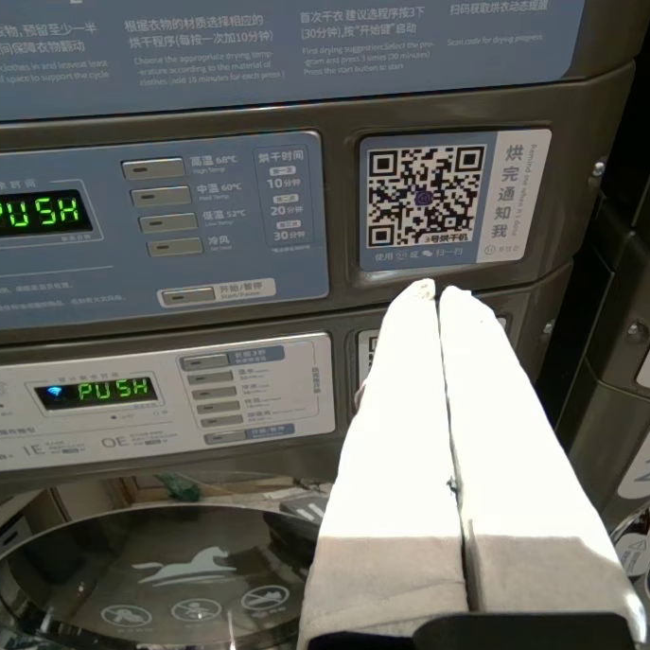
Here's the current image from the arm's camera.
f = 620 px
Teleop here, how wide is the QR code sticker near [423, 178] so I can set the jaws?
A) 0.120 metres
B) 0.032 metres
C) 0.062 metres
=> C
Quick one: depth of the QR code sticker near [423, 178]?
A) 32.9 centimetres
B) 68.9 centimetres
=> A
